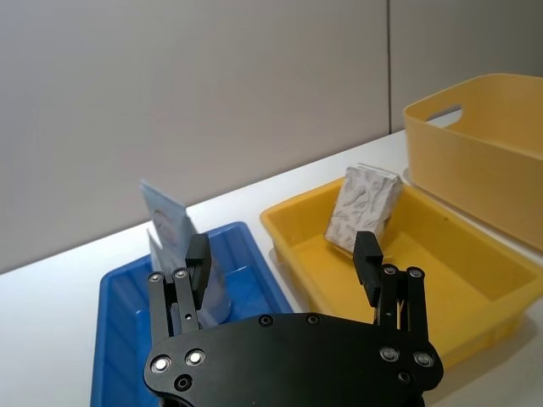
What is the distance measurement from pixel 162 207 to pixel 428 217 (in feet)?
0.896

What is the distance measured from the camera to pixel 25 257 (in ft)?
1.681

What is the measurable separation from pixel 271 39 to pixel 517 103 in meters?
0.380

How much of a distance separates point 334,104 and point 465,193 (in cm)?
27.8

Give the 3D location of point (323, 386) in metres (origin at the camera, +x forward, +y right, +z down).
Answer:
(0.098, 0.016, 0.054)

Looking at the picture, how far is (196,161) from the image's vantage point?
54.4 cm

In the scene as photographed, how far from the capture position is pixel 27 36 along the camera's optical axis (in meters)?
0.383

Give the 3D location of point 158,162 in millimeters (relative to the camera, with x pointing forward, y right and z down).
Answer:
(518, -175, -65)

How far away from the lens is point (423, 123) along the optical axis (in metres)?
0.406

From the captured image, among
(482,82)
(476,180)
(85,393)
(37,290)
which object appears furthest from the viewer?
(482,82)

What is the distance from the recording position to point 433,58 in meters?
0.611

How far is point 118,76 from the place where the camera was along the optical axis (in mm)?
436

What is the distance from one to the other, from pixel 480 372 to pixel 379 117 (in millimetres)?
479

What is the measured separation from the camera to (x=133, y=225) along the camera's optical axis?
1.829 ft

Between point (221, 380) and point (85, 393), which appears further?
point (85, 393)

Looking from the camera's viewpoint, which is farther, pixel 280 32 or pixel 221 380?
pixel 280 32

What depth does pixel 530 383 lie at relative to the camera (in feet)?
0.878

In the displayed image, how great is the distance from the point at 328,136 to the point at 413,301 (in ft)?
1.673

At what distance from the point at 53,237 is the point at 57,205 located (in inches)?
2.30

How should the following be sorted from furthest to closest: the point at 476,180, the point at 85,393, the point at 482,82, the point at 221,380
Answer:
the point at 482,82
the point at 476,180
the point at 85,393
the point at 221,380

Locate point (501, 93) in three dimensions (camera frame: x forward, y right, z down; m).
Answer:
(0.511, 0.357, -0.171)

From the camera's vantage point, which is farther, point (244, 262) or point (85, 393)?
point (244, 262)

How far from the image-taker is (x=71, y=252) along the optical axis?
0.522 m
